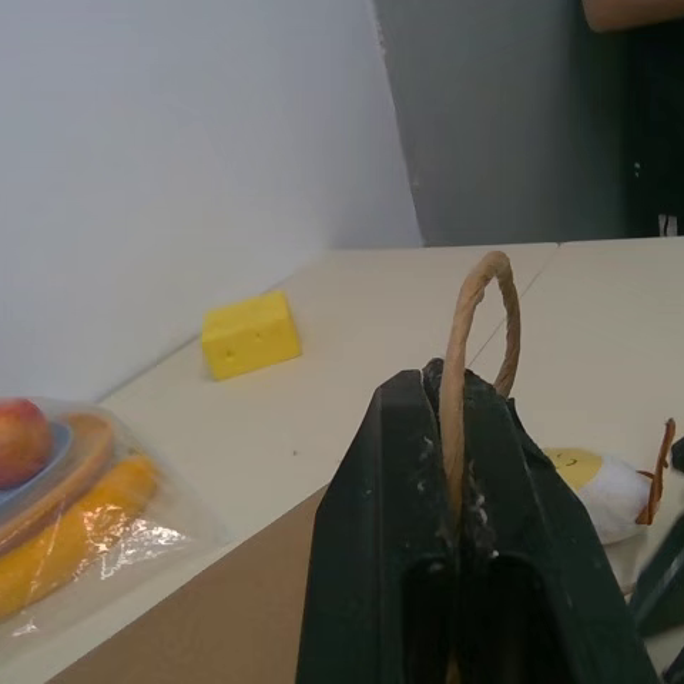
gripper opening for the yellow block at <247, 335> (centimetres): 9.9
